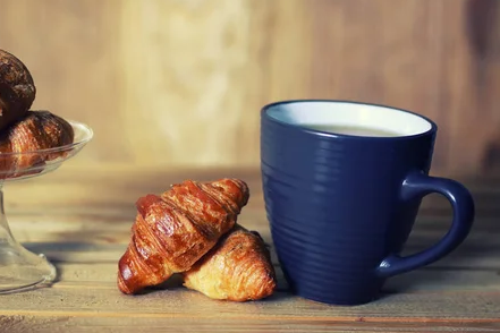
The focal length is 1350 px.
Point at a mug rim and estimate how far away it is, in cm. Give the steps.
Pixel: (344, 135)
Opposite edges: (260, 112), (437, 126)
Size in pixels = √((437 − 260)² + (126 − 112)²) = 178 px
True size ≈ 9.6 cm
Distance = focal length × true size ÷ size in pixels = 1350 × 9.6 ÷ 178 = 72.8 cm
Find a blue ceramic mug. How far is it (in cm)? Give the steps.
Pixel: (349, 195)
Opposite edges: (311, 100), (381, 285)
Size in pixels = √((381 − 311)² + (285 − 100)²) = 198 px
True size ≈ 10.3 cm
Distance = focal length × true size ÷ size in pixels = 1350 × 10.3 ÷ 198 = 70.2 cm
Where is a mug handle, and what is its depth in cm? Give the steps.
Pixel: (452, 235)
Opposite edges: (397, 274), (455, 181)
Size in pixels = √((455 − 397)² + (274 − 181)²) = 110 px
True size ≈ 5.6 cm
Distance = focal length × true size ÷ size in pixels = 1350 × 5.6 ÷ 110 = 68.7 cm
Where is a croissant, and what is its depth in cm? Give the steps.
Pixel: (178, 230)
Opposite edges: (118, 280), (240, 180)
Size in pixels = √((240 − 118)² + (280 − 180)²) = 158 px
True size ≈ 8.3 cm
Distance = focal length × true size ÷ size in pixels = 1350 × 8.3 ÷ 158 = 70.9 cm
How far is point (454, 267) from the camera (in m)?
0.782
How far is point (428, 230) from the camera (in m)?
0.858
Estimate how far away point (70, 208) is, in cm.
89.2
